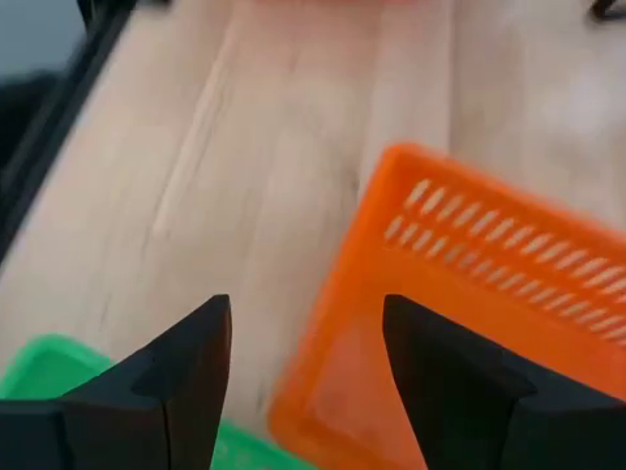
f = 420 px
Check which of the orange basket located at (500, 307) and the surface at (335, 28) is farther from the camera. That would be the surface at (335, 28).
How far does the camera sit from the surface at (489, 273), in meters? Looks like 0.20 m.
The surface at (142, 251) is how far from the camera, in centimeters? It's about 19 cm away.
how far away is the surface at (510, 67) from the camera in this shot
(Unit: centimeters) The depth is 28 cm.
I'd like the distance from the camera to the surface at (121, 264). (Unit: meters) I'd estimate 0.18 m.
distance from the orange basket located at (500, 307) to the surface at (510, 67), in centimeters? I'd say 16 cm.
